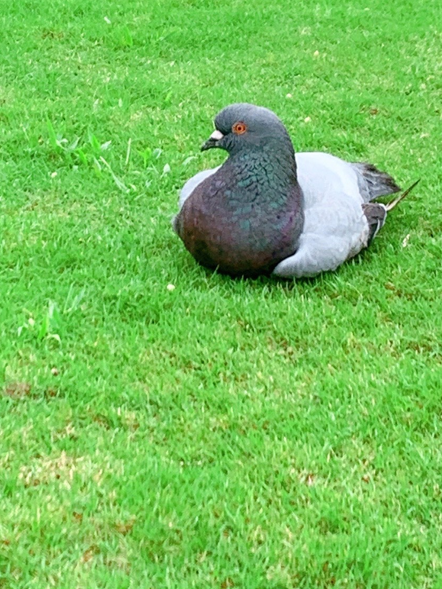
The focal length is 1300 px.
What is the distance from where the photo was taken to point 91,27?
18.5 feet

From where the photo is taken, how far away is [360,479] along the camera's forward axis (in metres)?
2.99

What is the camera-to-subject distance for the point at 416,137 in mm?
4742

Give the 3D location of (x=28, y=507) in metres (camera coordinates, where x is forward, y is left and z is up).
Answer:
(2.86, 0.41, -0.45)

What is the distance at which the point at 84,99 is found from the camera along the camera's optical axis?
491 centimetres

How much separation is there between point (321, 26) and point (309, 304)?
245 centimetres

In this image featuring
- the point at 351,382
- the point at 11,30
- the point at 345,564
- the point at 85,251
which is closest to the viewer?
the point at 345,564

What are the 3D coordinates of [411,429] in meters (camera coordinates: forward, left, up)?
(3.17, -0.45, -0.32)

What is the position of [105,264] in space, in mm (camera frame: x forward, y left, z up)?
(3842, 340, 90)

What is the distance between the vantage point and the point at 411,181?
4.40 metres

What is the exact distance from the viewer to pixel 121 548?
2.77 m

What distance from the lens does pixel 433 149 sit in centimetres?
465

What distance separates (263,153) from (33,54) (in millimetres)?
1992

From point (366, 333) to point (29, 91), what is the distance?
2.02 meters

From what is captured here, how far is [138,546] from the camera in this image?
2.78 meters

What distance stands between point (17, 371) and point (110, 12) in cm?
293

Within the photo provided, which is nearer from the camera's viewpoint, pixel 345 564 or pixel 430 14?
pixel 345 564

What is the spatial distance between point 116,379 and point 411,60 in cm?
266

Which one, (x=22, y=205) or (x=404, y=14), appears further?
(x=404, y=14)

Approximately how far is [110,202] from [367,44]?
190 cm

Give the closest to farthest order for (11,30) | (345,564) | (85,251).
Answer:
(345,564) → (85,251) → (11,30)

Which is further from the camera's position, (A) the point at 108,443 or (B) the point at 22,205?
(B) the point at 22,205

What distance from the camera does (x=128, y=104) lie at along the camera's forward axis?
192 inches
